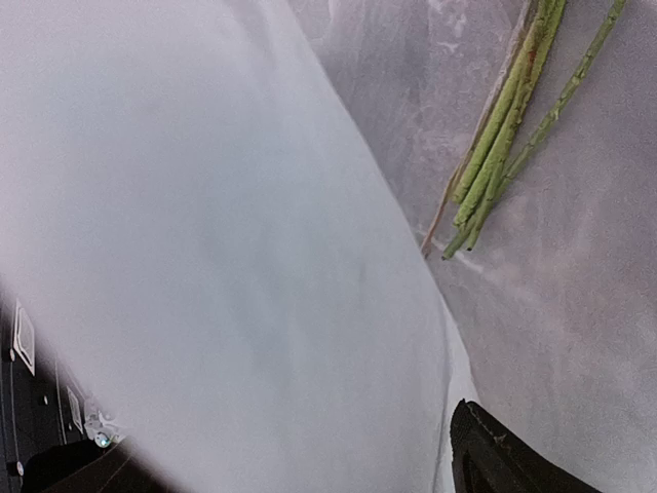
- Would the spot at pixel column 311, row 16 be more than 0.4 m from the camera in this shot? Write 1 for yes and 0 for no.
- 0
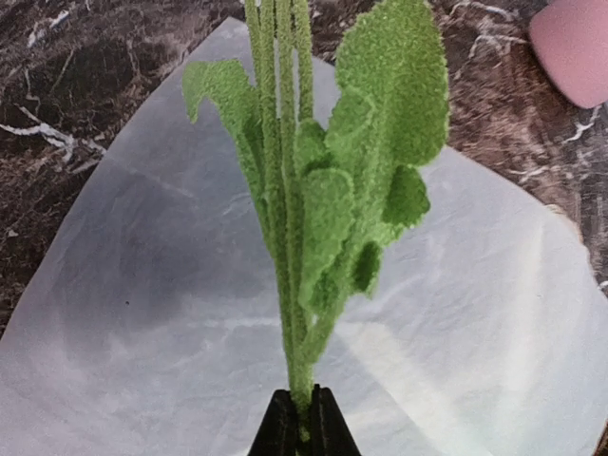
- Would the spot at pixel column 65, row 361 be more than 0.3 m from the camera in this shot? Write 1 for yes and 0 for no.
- 0
